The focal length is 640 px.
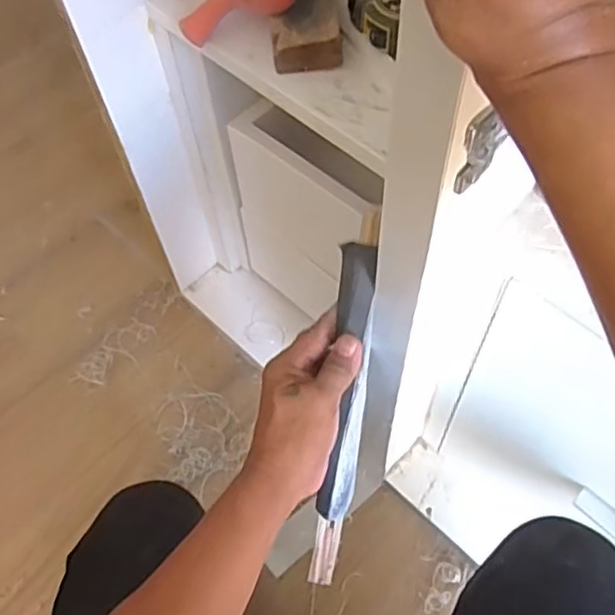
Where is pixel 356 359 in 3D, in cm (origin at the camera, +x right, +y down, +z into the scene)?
(3.7, 4.0, 49.3)

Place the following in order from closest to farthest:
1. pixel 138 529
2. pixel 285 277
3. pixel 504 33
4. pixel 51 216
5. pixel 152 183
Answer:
pixel 504 33, pixel 138 529, pixel 152 183, pixel 285 277, pixel 51 216

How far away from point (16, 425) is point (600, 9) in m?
0.90

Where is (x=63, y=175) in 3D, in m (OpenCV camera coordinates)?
(-0.418, -0.227, 1.104)

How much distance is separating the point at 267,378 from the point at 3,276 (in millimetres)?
706

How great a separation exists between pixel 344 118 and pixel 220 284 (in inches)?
19.85

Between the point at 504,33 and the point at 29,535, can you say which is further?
the point at 29,535

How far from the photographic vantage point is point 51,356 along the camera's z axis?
3.156 ft

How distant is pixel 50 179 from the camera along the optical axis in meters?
1.10

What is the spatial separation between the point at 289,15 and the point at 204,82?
0.17 metres

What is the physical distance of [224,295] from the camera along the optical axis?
0.99 metres

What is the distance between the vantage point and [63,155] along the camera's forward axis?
44.25 inches

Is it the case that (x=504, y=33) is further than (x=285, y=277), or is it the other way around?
(x=285, y=277)

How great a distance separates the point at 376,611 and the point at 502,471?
0.23 meters

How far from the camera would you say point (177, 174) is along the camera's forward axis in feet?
2.65

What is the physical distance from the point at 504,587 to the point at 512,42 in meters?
0.46

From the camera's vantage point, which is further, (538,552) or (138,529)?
(138,529)

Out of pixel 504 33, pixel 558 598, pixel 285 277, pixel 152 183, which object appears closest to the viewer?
pixel 504 33

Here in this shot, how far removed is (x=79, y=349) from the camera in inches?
38.24

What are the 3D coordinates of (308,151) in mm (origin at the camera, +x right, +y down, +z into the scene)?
(1, -180, 743)

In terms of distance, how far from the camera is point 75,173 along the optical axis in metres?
1.10

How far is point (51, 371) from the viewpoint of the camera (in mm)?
949

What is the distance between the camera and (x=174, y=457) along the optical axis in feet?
2.84
